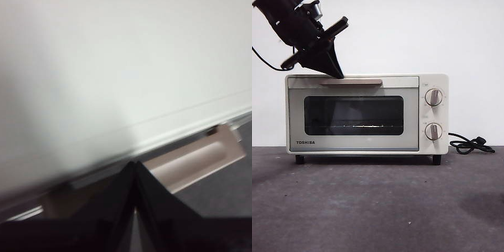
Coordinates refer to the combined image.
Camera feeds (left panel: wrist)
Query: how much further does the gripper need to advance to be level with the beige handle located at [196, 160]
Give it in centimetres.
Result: 1.9 centimetres
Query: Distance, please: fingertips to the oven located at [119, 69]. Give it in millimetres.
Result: 57 millimetres
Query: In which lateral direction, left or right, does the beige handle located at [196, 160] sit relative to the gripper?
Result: right
